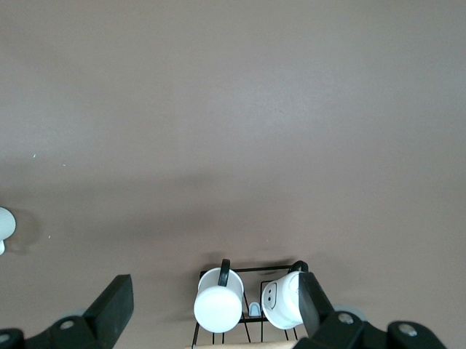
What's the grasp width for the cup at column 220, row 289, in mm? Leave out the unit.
81
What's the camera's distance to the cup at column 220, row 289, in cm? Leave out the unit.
50.5
